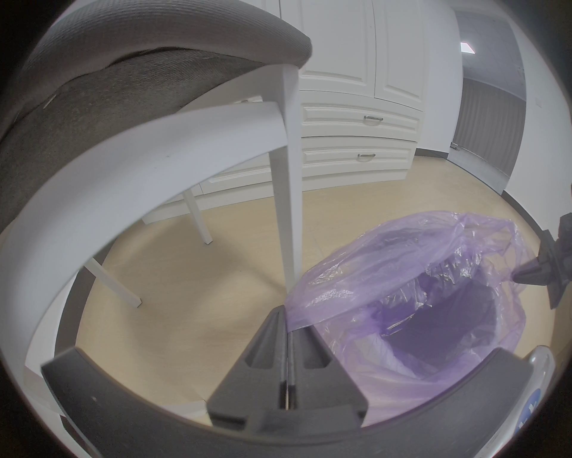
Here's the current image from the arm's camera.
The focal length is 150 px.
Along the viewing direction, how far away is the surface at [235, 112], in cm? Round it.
8 centimeters.
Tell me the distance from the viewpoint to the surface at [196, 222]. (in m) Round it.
0.46 meters.
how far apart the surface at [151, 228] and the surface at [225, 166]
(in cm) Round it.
82 centimeters.
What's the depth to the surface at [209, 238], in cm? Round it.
52 centimeters.
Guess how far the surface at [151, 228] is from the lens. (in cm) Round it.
61 centimeters.
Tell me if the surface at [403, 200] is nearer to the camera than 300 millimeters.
Nope.
